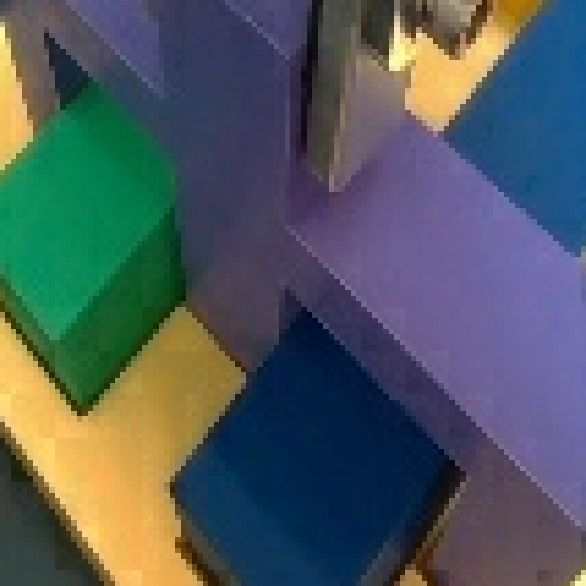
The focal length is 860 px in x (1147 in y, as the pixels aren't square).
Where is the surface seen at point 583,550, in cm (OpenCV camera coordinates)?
(4.4, 2.9, 13.6)

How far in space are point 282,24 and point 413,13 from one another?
0.02m

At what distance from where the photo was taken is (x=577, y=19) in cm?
21.3

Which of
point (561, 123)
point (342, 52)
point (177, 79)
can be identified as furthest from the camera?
point (561, 123)

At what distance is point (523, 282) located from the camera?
0.489 ft

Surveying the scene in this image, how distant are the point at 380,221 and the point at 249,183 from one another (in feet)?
0.08

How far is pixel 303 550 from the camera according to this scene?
165 millimetres

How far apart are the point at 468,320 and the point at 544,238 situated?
0.062 ft

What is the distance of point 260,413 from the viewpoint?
0.577ft

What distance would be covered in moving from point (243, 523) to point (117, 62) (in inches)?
2.86

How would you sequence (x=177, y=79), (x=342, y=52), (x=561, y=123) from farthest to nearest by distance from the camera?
(x=561, y=123), (x=177, y=79), (x=342, y=52)

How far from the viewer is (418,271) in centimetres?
15.0

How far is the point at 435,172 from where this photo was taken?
15.7 centimetres

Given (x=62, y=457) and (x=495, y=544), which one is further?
(x=62, y=457)

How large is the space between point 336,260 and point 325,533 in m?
0.04

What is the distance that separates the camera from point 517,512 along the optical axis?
14.5 cm

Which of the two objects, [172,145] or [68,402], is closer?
[172,145]

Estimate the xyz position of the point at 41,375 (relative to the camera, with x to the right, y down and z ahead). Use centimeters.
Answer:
(-6.3, 1.5, 21.1)

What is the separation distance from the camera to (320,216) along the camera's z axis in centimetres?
15.3

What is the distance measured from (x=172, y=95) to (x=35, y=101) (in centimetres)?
7.8

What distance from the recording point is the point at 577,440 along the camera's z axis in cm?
13.9

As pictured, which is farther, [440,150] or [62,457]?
[62,457]

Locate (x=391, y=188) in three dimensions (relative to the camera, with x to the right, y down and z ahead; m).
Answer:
(0.017, -0.014, 0.156)
